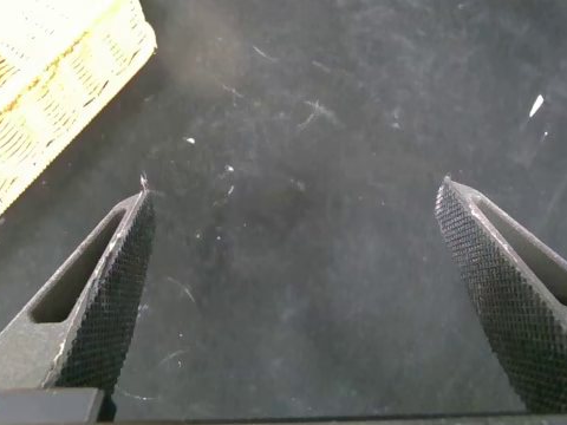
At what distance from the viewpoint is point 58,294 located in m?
0.081

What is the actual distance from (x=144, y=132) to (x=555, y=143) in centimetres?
29.9

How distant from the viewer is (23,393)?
0.198ft

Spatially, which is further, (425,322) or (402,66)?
(402,66)

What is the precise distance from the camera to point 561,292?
0.264 feet

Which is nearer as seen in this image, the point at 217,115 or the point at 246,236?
the point at 246,236

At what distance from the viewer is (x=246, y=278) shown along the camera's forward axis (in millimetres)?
240

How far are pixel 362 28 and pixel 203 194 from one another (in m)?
0.188

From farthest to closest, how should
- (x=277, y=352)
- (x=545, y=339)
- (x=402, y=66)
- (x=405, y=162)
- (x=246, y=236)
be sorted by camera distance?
(x=402, y=66) → (x=405, y=162) → (x=246, y=236) → (x=277, y=352) → (x=545, y=339)

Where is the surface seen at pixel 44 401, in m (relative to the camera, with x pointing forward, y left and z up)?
(0.059, 0.038, -0.031)

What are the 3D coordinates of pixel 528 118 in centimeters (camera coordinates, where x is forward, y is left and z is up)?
(29.3, -18.3, 7.0)

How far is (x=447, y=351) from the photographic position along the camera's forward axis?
0.233m

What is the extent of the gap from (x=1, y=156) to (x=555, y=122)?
38.3 centimetres

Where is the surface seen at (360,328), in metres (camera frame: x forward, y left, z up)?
(0.234, -0.047, -0.071)

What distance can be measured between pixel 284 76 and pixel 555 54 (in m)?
0.222

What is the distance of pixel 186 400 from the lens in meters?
0.216

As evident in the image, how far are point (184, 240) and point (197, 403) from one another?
97 mm

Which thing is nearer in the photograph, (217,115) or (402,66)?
(217,115)

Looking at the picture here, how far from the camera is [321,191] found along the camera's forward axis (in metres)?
0.261

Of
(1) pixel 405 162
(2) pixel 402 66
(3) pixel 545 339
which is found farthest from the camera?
(2) pixel 402 66

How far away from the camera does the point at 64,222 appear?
0.244 m

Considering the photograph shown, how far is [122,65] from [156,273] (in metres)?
0.152

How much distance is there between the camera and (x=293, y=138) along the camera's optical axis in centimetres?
27.3
